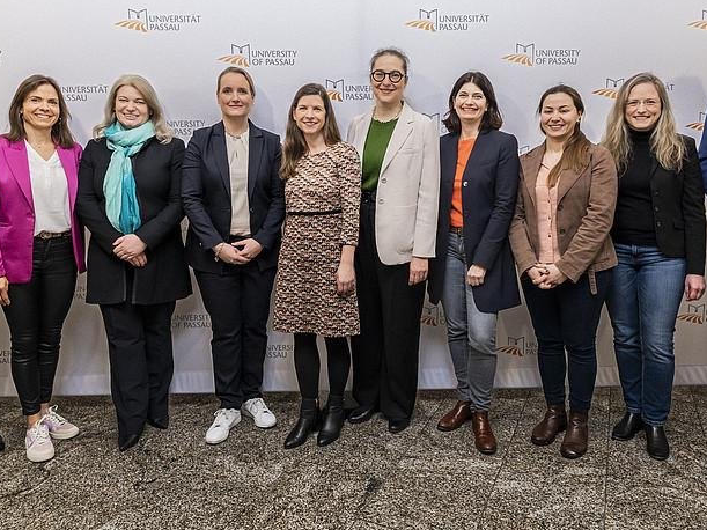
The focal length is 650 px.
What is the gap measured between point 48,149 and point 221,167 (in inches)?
28.2

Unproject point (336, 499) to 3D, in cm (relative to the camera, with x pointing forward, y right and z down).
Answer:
(241, -6, 85)

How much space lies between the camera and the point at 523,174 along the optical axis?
2696mm

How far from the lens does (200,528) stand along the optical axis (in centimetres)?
223

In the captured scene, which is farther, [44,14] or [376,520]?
[44,14]

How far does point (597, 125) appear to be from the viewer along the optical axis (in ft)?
10.7

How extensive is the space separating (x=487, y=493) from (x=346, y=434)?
70 cm

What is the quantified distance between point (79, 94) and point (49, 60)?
21 centimetres

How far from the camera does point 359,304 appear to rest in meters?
2.83

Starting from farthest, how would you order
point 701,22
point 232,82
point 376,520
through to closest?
point 701,22, point 232,82, point 376,520

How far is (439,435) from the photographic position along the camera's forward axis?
9.61ft

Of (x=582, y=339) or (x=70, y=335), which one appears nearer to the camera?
(x=582, y=339)

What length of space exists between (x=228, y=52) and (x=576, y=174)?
1.74 m

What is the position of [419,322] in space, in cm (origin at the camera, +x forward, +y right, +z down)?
(282, 28, 24)

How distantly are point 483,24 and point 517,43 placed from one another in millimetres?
196

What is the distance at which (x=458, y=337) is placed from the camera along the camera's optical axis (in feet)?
9.53

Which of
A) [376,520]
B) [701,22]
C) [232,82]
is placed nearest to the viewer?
[376,520]

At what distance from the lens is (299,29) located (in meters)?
3.11

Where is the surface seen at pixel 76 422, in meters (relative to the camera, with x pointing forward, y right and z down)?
(3.08, -1.31, 0.74)

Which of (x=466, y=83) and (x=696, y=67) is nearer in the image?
(x=466, y=83)

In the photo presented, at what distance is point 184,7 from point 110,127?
81cm

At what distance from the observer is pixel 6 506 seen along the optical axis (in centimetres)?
237

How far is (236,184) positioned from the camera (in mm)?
2753
